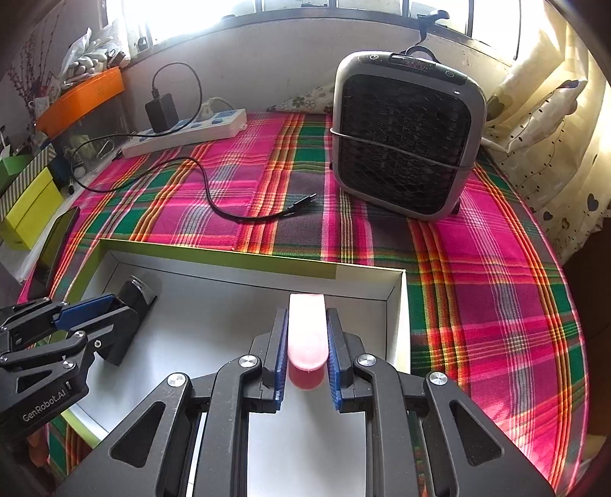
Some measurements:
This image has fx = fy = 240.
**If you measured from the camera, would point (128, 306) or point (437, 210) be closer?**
That's point (128, 306).

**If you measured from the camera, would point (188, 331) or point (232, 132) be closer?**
That's point (188, 331).

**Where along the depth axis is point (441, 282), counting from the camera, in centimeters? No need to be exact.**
Depth: 15 centimeters.

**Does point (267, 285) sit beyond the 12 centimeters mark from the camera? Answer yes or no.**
Yes.

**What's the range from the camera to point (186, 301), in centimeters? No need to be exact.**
Depth: 15 centimeters.

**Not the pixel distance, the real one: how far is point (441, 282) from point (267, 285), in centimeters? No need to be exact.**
13 centimeters or so.

